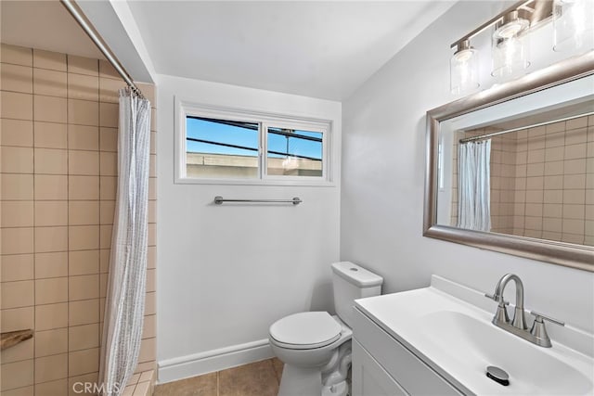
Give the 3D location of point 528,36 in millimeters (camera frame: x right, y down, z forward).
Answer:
(836, -583, 863)

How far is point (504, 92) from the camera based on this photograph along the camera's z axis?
0.92 metres

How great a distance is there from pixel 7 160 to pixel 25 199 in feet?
0.77

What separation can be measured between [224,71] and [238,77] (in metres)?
0.10

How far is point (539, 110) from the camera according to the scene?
0.85m

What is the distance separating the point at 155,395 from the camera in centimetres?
156

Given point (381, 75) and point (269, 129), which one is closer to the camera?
point (381, 75)

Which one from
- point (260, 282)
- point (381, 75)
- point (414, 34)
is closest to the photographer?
point (414, 34)

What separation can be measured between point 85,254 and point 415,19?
91.2 inches

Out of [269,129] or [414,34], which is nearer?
[414,34]

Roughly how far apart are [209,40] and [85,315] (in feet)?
6.03

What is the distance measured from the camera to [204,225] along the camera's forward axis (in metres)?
1.75

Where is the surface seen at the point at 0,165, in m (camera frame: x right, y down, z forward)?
(-1.68, -0.18, 1.36)

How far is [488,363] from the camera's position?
2.79 feet

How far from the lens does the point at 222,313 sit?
5.93 ft

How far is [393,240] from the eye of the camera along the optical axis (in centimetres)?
150

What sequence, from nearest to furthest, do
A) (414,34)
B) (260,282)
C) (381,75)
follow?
(414,34), (381,75), (260,282)

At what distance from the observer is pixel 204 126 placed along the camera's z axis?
184cm

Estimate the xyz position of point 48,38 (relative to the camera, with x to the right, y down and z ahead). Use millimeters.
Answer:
(-1364, -877, 1313)

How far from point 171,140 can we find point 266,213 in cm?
86

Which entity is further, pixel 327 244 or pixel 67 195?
pixel 327 244

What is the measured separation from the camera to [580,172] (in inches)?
29.9

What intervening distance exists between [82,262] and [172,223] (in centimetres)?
55
